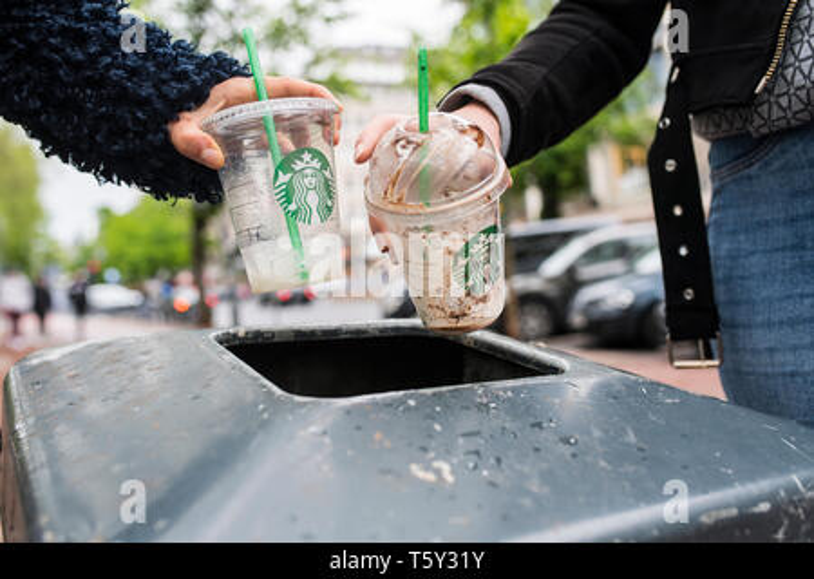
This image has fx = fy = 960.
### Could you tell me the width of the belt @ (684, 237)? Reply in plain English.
That'd be about 4.1 centimetres.

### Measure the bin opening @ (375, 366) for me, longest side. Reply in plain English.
I'd guess 31.2 centimetres.

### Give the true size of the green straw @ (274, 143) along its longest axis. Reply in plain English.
It's about 19.0 centimetres long.

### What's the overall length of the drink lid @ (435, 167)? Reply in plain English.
9.4 centimetres or so.

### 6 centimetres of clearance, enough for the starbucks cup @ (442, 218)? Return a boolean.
false

